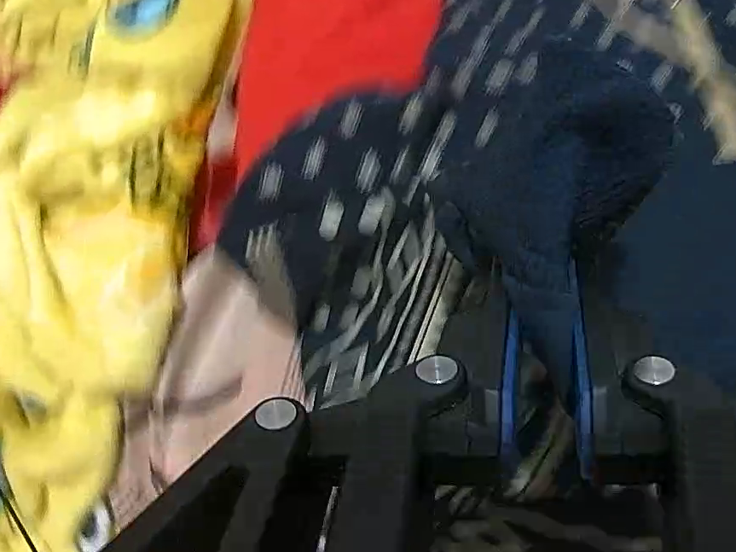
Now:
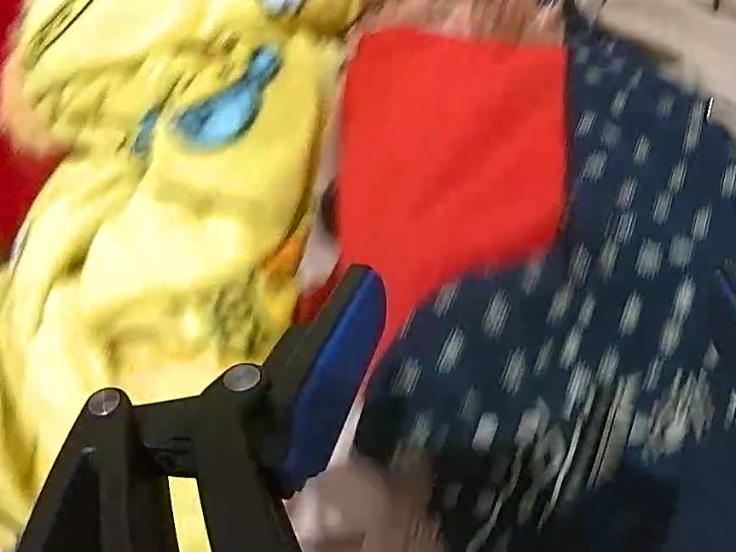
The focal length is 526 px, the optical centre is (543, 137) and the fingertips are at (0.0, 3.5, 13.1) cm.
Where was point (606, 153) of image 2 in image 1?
[469, 10]
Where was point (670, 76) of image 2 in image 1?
out of view
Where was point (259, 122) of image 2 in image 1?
[179, 13]
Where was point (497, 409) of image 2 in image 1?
[344, 199]
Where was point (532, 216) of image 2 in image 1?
[401, 64]
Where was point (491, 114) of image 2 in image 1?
out of view
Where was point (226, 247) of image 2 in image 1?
[143, 110]
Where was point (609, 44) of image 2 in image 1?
out of view
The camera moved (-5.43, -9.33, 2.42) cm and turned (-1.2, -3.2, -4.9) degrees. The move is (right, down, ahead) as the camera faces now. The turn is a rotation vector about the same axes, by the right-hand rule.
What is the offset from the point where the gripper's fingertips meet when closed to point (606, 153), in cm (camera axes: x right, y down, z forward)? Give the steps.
In image 1: (469, 10)
Lens distortion: small
Corrected for the turn = (469, 10) rotated by (1.2, 3.2, 4.9) degrees = (510, -6)
Disparity in y = -6 - 153 = -159 px
Pixels from centre = -6 - 137 = -143 px
Depth = (focal length · move down - pixels from centre · move ahead) / disparity = (526 · (-9.33) - (-143) · 2.42) / (-159) = (-4907.58 - (-346.06)) / (-159) = -4561.52 / (-159) = 28.7 cm
Right of the camera = (x - centre x) · depth / focal length = (606 - 543) · 28.7 / 526 = 3.4 cm
Down from the camera = (y - centre y) · depth / focal length = (153 - 137) · 28.7 / 526 = 0.9 cm
From the fingertips = (right, down, depth) - fingertips = (3.4, 0.9, 28.7) - (0.0, 3.5, 13.1) = (3.4, -2.6, 15.6) cm
Between the fingers? no
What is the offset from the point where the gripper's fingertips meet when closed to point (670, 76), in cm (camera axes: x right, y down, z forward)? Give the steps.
In image 1: out of view, so can't triangulate
Depth by eye ≈ 31.0 cm
Right of the camera ≈ 7.7 cm
Down from the camera ≈ -3.7 cm
From the fingertips = (right, down, depth) - fingertips = (7.7, -3.7, 31.0) - (0.0, 3.5, 13.1) = (7.7, -7.2, 17.9) cm
Between the fingers? no
